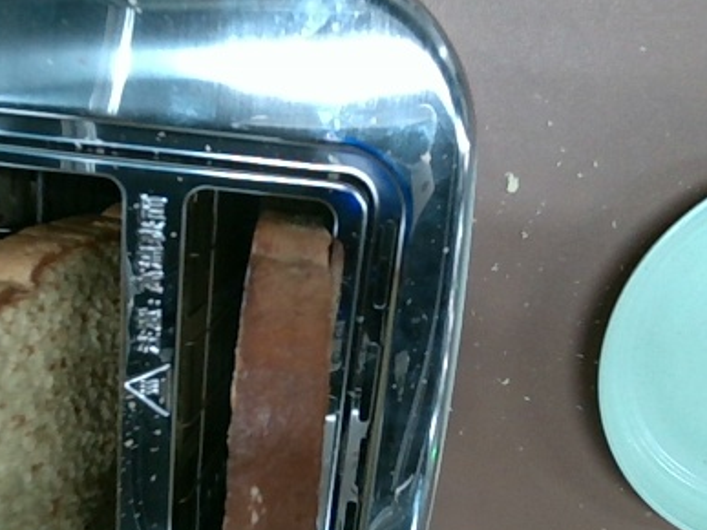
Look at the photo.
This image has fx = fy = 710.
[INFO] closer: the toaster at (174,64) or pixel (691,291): toaster at (174,64)
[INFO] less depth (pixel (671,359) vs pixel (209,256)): pixel (209,256)
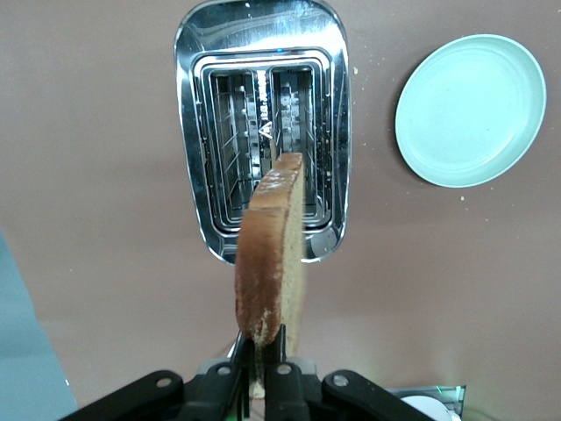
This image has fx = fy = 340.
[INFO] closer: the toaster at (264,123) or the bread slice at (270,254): bread slice
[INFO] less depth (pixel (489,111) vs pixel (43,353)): pixel (489,111)
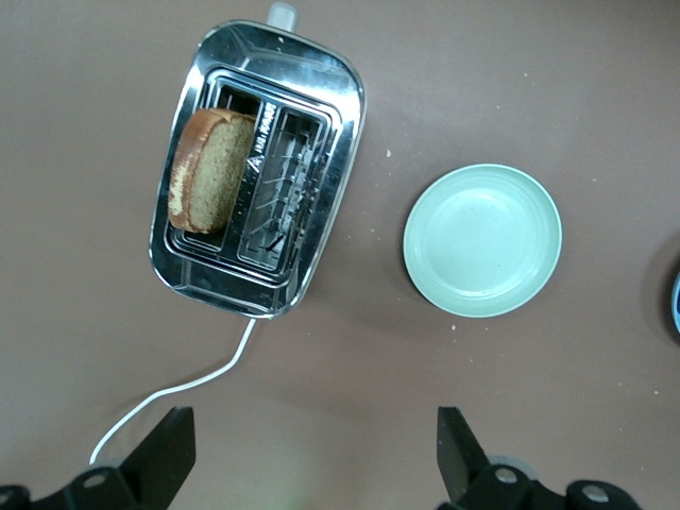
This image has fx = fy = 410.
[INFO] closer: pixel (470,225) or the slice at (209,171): slice at (209,171)
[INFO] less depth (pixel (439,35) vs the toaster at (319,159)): toaster at (319,159)
